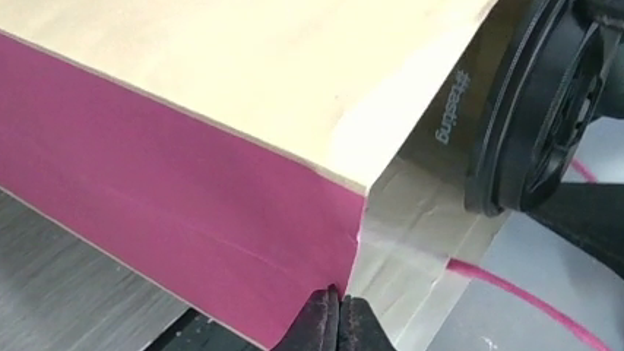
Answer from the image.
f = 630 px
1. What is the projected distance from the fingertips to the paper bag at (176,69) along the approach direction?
3.4 cm in the pointing direction.
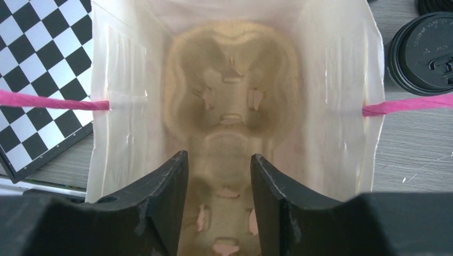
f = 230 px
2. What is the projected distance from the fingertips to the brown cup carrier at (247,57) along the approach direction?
5.2 cm in the pointing direction.
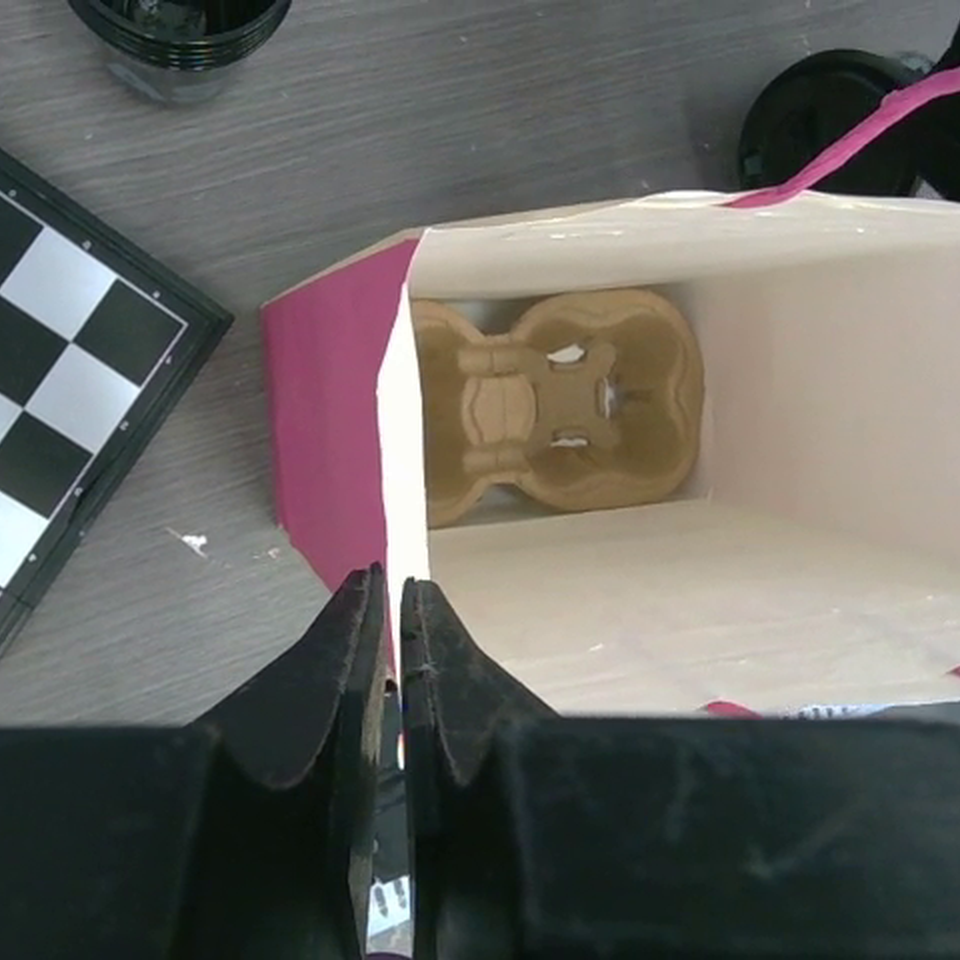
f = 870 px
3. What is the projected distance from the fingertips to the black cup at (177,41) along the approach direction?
22.4 cm in the pointing direction.
